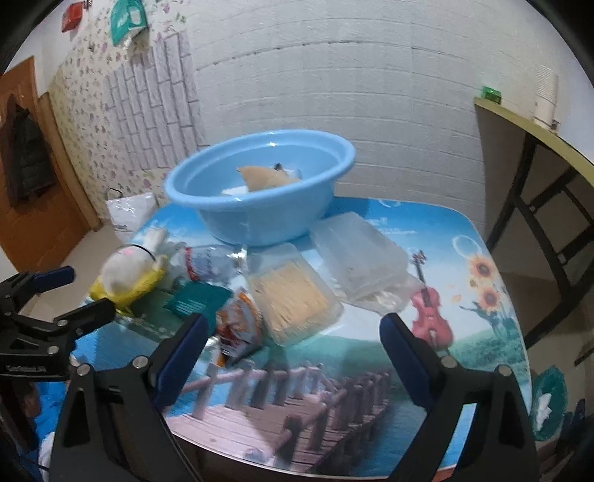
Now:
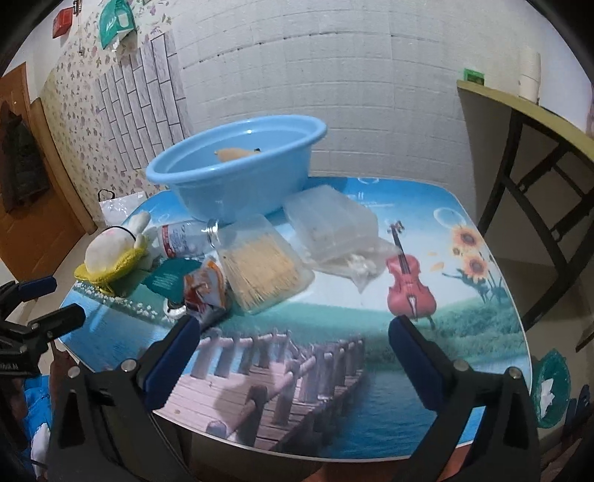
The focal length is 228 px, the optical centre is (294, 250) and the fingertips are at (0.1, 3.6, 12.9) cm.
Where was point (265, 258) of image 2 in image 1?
[296, 291]
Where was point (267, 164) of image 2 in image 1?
[297, 195]
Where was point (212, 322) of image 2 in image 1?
[245, 354]
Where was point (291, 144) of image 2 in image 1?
[323, 174]
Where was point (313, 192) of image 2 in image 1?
[341, 221]
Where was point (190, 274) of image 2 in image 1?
[223, 309]
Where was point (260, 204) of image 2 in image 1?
[286, 230]
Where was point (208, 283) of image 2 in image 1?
[244, 321]
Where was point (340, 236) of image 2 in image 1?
[374, 276]
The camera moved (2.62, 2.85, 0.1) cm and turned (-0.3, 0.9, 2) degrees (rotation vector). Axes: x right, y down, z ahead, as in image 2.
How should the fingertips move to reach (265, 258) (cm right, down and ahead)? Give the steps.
Match in image 1: (296, 291)
Lens distortion: small
Without the rotation = (296, 291) rotated by (0.3, -0.9, -2) degrees = (294, 290)
Shift in y = 290 - 258 = 32 px
Pixels from centre = 290 - 250 = 40 px
Depth = (focal length × move down - pixels from centre × move ahead) / shift = (228 × 2.85 - 40 × 0.1) / 32 = (649.8 - 4) / 32 = 645.8 / 32 = 20.2 cm
Right of the camera = (x - centre x) × depth / focal length = (265 - 294) × 20.2 / 228 = -2.6 cm
Down from the camera = (y - centre y) × depth / focal length = (258 - 250) × 20.2 / 228 = 0.7 cm
Offset = (right, down, depth) - fingertips = (-2.6, 0.7, 20.2) - (0.1, 3.6, 12.9) = (-2.7, -2.9, 7.3) cm
Between the fingers? no
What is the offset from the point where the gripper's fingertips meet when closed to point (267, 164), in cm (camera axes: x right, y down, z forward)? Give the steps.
Match in image 1: (297, 195)
Lens distortion: too large to triangulate
Depth by eye ≈ 20.7 cm
Right of the camera ≈ -2.6 cm
Down from the camera ≈ -8.2 cm
Offset = (right, down, depth) - fingertips = (-2.6, -8.2, 20.7) - (0.1, 3.6, 12.9) = (-2.7, -11.8, 7.8) cm
Between the fingers? no
